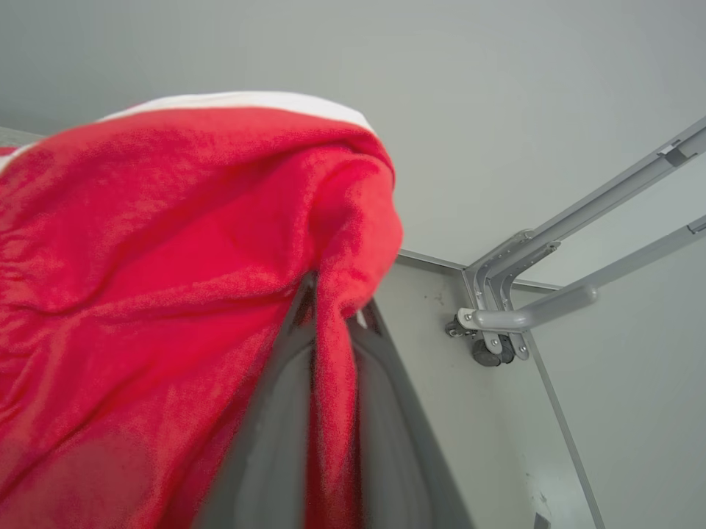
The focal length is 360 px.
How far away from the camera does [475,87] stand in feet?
1.603

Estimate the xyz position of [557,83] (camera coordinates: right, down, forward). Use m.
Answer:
(0.276, -0.246, 0.488)

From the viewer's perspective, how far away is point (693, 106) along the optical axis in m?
0.526

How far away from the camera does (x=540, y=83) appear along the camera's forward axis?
19.19 inches

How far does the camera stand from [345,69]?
0.445 metres

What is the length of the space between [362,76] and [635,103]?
40.3 cm

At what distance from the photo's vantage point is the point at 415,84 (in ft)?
1.563

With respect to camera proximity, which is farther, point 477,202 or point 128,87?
point 477,202

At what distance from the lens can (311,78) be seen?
0.447 metres

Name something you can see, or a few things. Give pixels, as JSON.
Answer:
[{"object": "garment", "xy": [111, 294]}]

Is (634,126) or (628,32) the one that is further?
(634,126)

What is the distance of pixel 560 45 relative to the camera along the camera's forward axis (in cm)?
44.3

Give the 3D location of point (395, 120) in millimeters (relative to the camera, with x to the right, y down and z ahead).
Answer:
(61, -210, 520)

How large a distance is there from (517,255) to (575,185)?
166mm

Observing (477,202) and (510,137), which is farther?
(477,202)

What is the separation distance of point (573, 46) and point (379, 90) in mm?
244

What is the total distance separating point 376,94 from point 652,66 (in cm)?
36.9

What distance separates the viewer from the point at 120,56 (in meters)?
0.381
